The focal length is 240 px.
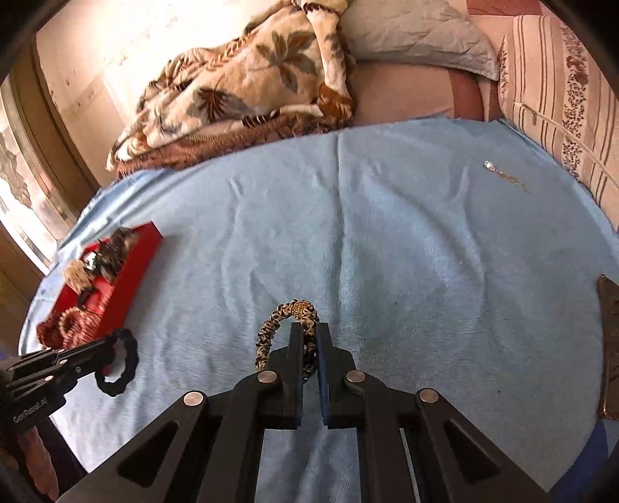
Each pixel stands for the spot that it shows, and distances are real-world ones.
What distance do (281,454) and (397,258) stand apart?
18.7 cm

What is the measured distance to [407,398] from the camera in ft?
0.230

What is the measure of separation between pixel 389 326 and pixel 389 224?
0.374 feet

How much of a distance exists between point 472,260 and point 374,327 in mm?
113

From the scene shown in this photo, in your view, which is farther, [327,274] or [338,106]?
[338,106]

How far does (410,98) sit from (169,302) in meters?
0.597

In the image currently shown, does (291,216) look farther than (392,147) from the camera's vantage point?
No

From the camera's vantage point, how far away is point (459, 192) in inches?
9.32

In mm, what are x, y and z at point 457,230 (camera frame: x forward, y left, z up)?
(204, -155, 37)

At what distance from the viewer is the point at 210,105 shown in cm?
39.8

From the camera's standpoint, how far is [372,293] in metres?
0.189

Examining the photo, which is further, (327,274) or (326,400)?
(327,274)

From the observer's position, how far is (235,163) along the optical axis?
44.3cm

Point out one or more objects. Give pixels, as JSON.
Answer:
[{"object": "striped pillow", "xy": [572, 96]}]

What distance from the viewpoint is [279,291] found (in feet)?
0.702

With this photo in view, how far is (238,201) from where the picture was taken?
33.4 cm

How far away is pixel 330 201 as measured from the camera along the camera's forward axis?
0.281m

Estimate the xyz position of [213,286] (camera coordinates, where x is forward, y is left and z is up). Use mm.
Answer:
(237, 97, -21)
